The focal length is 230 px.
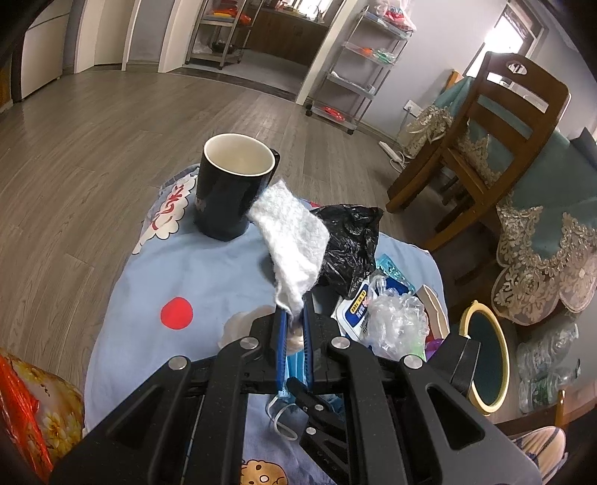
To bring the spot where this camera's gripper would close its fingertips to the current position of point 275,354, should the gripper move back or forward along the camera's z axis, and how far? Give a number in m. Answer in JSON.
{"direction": "back", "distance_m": 0.057}

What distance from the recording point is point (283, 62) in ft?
8.04

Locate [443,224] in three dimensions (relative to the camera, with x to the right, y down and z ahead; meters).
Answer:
(0.789, -0.110, 1.043)

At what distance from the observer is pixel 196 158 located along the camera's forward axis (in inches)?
28.09

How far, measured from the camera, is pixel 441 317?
0.26m

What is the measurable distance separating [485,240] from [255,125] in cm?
195.1

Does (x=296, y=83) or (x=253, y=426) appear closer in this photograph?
(x=253, y=426)

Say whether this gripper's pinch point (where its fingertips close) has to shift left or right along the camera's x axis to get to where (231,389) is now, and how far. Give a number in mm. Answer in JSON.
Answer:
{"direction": "left", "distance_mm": 18}

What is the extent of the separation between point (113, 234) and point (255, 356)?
0.59 meters

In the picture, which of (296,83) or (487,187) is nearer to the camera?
(487,187)

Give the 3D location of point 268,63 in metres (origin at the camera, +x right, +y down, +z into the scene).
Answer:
(-0.333, -2.236, 2.180)

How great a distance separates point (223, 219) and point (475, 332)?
0.56m

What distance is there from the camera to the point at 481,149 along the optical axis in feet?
1.73

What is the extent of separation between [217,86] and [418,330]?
5.449 feet

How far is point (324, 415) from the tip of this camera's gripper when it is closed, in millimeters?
96

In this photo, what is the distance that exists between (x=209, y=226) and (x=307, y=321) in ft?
0.70

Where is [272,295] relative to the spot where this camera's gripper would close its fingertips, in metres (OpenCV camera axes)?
(-0.028, 0.026, 0.142)

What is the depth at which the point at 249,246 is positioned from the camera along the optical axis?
295mm

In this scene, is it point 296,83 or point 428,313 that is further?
point 296,83

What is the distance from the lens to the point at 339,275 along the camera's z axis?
27.4 centimetres

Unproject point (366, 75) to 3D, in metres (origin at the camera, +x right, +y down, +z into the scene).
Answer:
(0.475, -1.135, 1.183)

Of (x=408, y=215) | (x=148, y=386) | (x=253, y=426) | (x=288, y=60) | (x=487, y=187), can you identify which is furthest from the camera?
(x=288, y=60)

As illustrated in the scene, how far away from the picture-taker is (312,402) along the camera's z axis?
155mm

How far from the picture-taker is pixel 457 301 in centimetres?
81.4

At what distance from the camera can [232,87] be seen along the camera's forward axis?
4.143ft

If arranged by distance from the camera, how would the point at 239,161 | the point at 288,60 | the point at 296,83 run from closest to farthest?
the point at 239,161 → the point at 296,83 → the point at 288,60
